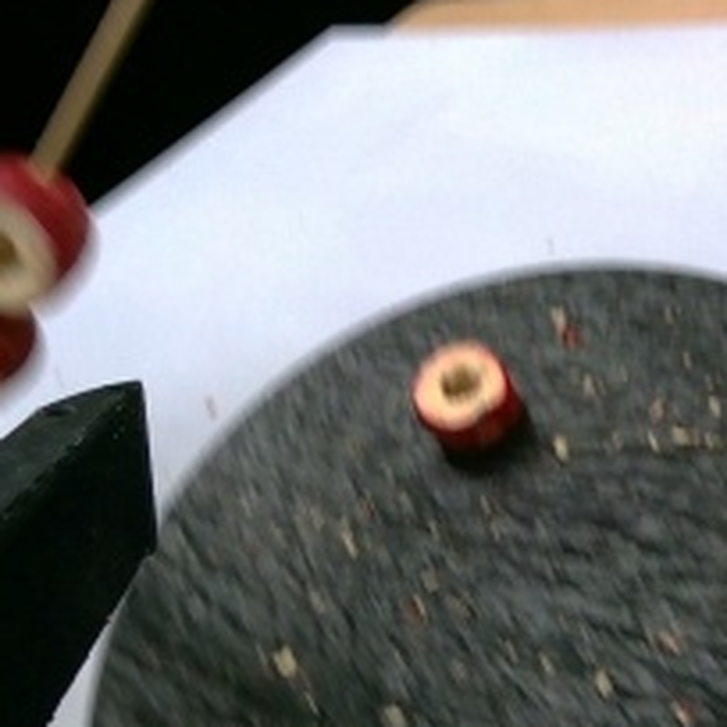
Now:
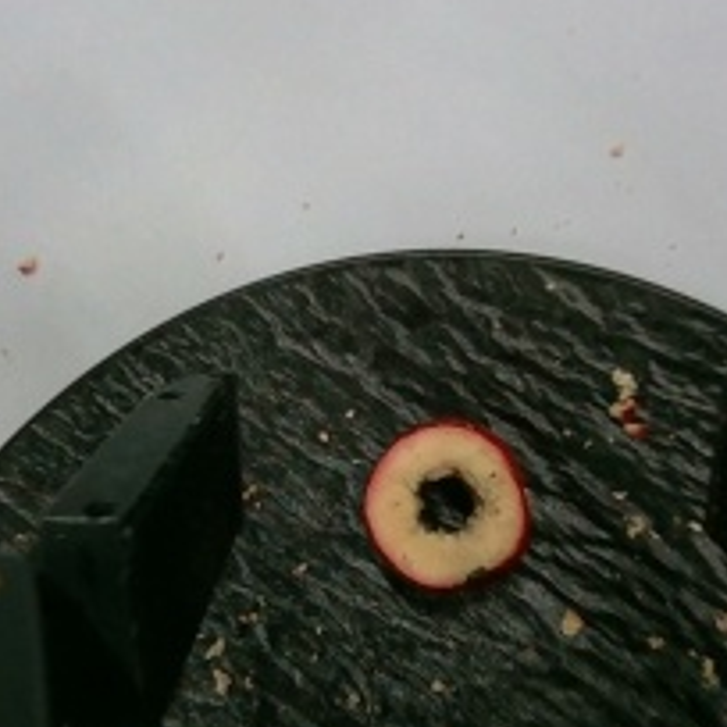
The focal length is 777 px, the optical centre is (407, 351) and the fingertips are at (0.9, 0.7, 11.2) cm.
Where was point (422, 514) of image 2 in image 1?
[443, 393]
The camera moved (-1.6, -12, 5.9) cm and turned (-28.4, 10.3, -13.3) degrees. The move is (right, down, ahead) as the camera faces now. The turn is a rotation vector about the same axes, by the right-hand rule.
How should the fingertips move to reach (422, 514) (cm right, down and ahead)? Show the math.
Match in image 1: (443, 393)
Lens distortion: small
Without the rotation = (443, 393) rotated by (28.4, -10.3, 13.3) degrees = (335, -24)
Disparity in y = -24 - 514 = -538 px
Pixels from centre = -24 - 351 = -375 px
Depth = (focal length · move down - pixels from centre · move ahead) / disparity = (777 · (-12) - (-375) · 5.9) / (-538) = (-9324 - (-2212.5)) / (-538) = -7111.5 / (-538) = 13.2 cm
Right of the camera = (x - centre x) · depth / focal length = (422 - 407) · 13.2 / 777 = 0.3 cm
Down from the camera = (y - centre y) · depth / focal length = (514 - 351) · 13.2 / 777 = 2.8 cm
Offset = (right, down, depth) - fingertips = (0.3, 2.8, 13.2) - (0.9, 0.7, 11.2) = (-0.6, 2.1, 2.0) cm
Between the fingers? no
